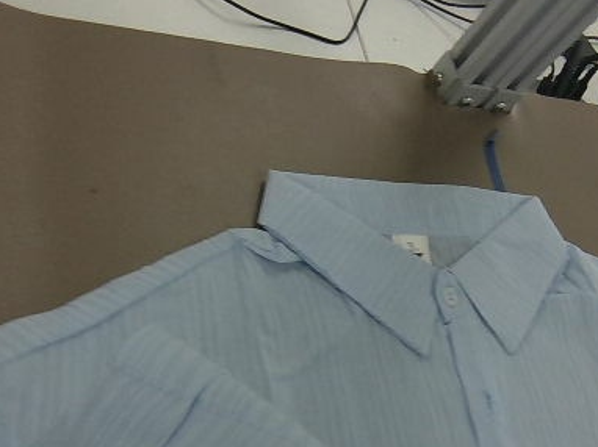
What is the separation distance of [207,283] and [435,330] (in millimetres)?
137

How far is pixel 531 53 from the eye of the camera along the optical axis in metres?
0.494

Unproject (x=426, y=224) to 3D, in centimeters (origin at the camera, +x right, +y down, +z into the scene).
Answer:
(8.0, 0.0, 45.5)

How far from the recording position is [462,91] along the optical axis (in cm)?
51.2

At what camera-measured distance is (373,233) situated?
42.8 centimetres

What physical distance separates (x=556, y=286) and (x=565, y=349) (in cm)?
4.6

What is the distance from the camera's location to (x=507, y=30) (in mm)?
468

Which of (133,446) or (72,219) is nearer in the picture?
(133,446)

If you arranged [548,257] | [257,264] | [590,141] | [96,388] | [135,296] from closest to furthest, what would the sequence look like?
[96,388], [135,296], [257,264], [548,257], [590,141]

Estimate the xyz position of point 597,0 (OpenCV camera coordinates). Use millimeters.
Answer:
(189, -142, 461)

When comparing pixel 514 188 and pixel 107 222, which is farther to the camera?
pixel 514 188

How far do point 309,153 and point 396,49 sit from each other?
12.55 inches

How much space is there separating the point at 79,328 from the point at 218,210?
103 mm

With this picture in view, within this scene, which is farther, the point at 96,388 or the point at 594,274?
the point at 594,274

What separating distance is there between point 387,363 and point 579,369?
143 millimetres

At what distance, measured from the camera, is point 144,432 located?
0.922 feet

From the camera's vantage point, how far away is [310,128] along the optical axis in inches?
18.06

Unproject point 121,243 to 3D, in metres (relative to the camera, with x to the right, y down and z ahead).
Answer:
(-0.087, 0.010, 0.363)

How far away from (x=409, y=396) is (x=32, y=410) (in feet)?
0.613

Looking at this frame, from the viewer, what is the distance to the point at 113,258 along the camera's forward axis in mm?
356

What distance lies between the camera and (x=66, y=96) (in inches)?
15.60

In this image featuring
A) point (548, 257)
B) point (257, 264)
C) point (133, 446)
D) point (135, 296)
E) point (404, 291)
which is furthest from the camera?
point (548, 257)

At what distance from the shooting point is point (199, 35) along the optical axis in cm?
62.0
